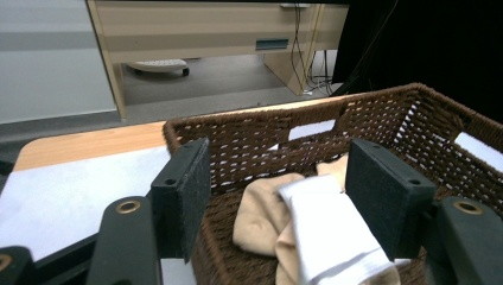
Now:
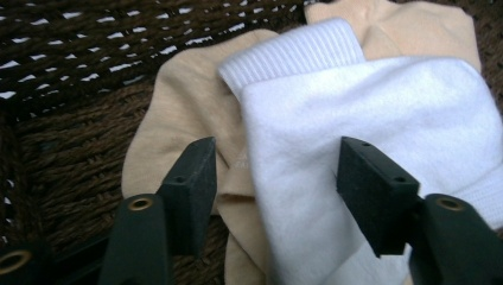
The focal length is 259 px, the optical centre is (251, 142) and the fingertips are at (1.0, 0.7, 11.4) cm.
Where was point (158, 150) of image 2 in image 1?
[247, 222]
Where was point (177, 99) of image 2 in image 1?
[254, 201]
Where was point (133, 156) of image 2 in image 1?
[237, 223]
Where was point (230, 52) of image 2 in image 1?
[280, 182]
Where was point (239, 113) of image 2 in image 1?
[286, 209]
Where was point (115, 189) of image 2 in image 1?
[223, 239]
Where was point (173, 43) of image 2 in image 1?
[251, 175]
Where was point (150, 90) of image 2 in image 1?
[239, 195]
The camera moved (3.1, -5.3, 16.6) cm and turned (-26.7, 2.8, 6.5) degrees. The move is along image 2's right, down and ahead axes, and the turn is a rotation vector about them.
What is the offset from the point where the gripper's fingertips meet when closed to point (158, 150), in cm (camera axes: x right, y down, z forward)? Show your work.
In image 1: (247, 222)
Lens distortion: small
With the camera's turn undone = (247, 222) rotated by (26.7, -2.8, -6.5) degrees = (236, 99)
Disparity in x = 236 - 158 = 78 px
Pixels from centre = 236 - 251 = -15 px
Depth = (focal length * move right - pixels from centre * move ahead) / disparity = (259 * 3.1 - (-15) * 16.6) / 78 = (802.9 - (-249)) / 78 = 1051.9 / 78 = 13.5 cm
Right of the camera = (x - centre x) * depth / focal length = (158 - 251) * 13.5 / 259 = -4.8 cm
Down from the camera = (y - centre y) * depth / focal length = (150 - 142) * 13.5 / 259 = 0.4 cm
From the fingertips = (right, down, depth) - fingertips = (-4.8, 0.4, 13.5) - (1.0, 0.7, 11.4) = (-5.8, -0.3, 2.1) cm
Would closing now pinch that exact spot? no
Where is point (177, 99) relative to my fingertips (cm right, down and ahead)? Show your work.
In image 1: (254, 201)
Lens distortion: small
With the camera's turn undone = (254, 201) rotated by (26.7, -2.8, -6.5) degrees = (241, 78)
Disparity in x = 241 - 177 = 64 px
Pixels from centre = 241 - 251 = -10 px
Depth = (focal length * move right - pixels from centre * move ahead) / disparity = (259 * 3.1 - (-10) * 16.6) / 64 = (802.9 - (-166)) / 64 = 968.9 / 64 = 15.1 cm
Right of the camera = (x - centre x) * depth / focal length = (177 - 251) * 15.1 / 259 = -4.3 cm
Down from the camera = (y - centre y) * depth / focal length = (99 - 142) * 15.1 / 259 = -2.5 cm
From the fingertips = (right, down, depth) - fingertips = (-4.3, -2.5, 15.1) - (1.0, 0.7, 11.4) = (-5.3, -3.2, 3.7) cm
Would closing now pinch that exact spot? no
